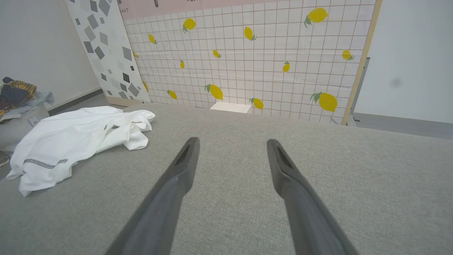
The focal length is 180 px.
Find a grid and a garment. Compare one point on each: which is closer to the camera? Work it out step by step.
Grid: pixel (249, 77), depth ≈ 91.3 cm
Garment: pixel (73, 135), depth ≈ 35.8 cm
Depths: 35.8 < 91.3
Answer: garment
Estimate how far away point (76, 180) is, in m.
0.292
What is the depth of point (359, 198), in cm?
21.8
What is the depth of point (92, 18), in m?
1.119
